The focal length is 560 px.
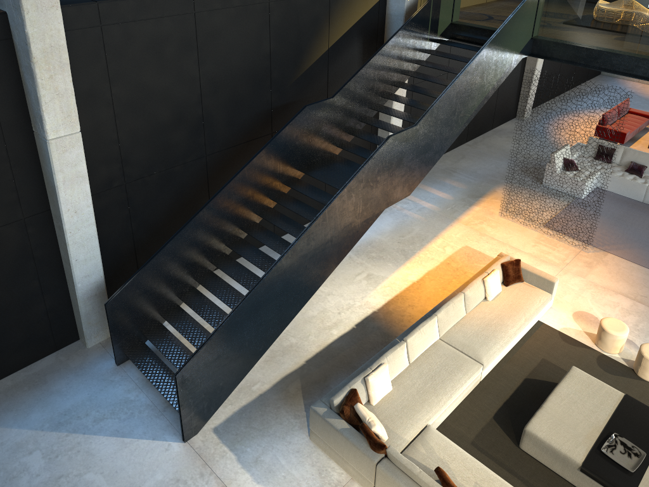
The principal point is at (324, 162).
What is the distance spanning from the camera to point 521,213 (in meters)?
11.7

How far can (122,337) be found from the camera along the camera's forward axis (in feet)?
25.7

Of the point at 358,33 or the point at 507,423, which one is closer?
the point at 507,423

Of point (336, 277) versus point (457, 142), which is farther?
point (457, 142)

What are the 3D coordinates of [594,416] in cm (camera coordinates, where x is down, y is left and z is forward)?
(313, -333, 686)

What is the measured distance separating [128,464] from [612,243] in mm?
9403

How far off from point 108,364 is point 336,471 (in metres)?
3.60

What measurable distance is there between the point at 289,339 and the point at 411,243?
347 cm

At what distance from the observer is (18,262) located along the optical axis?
7317mm

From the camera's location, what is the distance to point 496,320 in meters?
8.38

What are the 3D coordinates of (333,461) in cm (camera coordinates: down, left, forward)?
(359, -11, 667)

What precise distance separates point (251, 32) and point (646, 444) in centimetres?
765

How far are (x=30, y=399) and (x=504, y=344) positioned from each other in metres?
6.55

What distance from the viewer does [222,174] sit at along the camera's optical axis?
9.38m

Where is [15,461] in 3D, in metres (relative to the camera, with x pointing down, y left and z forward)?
(3.55, 3.66, 6.59)

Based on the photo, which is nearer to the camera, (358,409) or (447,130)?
(358,409)

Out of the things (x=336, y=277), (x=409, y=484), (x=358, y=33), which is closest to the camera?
(x=409, y=484)

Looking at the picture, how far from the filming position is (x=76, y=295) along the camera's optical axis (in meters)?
7.79

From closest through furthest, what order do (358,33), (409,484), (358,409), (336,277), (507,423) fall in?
(409,484)
(358,409)
(507,423)
(336,277)
(358,33)

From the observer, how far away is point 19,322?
7.60 m

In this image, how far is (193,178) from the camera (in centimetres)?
896

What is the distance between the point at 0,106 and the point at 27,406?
12.9 ft

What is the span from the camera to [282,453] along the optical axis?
675cm
